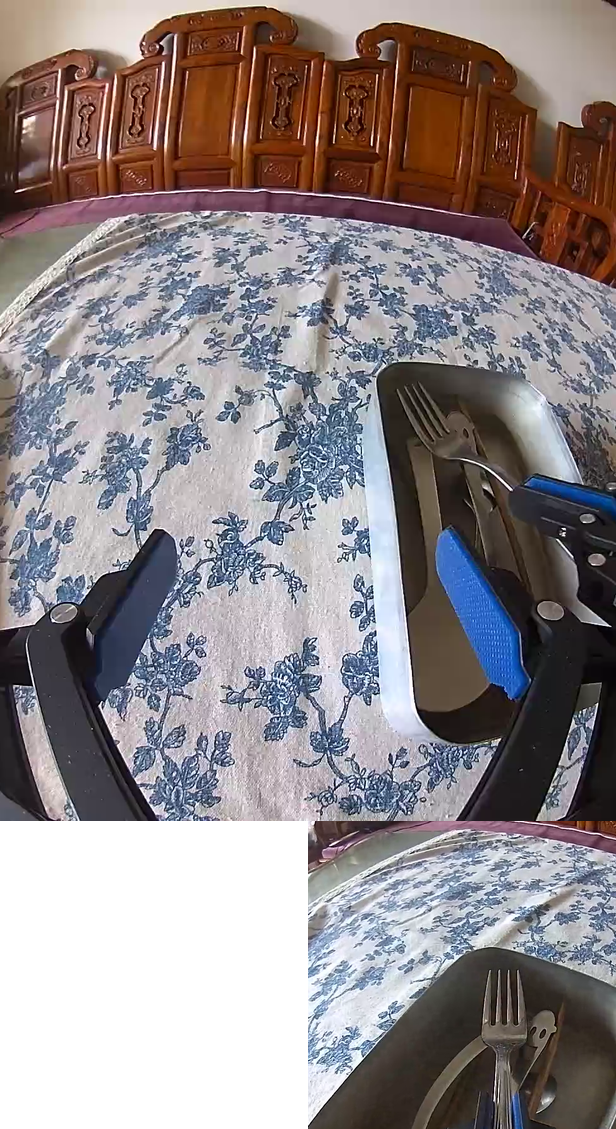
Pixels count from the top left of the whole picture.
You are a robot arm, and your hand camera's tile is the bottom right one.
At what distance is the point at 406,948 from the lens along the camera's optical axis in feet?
1.018

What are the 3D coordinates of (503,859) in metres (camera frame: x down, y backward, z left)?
(-0.198, -0.473, -0.063)

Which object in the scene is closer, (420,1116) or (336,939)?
(420,1116)

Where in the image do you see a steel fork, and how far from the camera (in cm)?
[504,1033], 14.5 cm

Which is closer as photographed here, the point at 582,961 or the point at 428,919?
the point at 582,961

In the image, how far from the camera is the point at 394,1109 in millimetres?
167

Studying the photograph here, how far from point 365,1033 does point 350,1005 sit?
0.139ft

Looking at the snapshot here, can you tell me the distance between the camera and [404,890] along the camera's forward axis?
1.407ft

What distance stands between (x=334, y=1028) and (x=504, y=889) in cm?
26.9

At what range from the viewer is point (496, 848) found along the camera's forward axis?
20.74 inches

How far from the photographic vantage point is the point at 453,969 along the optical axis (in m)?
0.187

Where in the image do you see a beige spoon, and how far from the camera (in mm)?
[451, 1069], 164 mm

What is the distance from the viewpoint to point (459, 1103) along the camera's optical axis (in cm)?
16.4

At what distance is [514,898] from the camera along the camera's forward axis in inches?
14.12

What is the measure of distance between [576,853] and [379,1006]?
43.6cm

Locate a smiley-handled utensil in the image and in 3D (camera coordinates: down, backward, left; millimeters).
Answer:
[542,1031], at (34, -173, -49)

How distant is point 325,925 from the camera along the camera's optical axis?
39.8 centimetres

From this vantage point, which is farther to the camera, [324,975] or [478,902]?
[478,902]

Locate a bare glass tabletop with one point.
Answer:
(350, 863)

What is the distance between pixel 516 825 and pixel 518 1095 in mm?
1191

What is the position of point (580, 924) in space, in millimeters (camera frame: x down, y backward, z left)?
(-59, -301, -126)
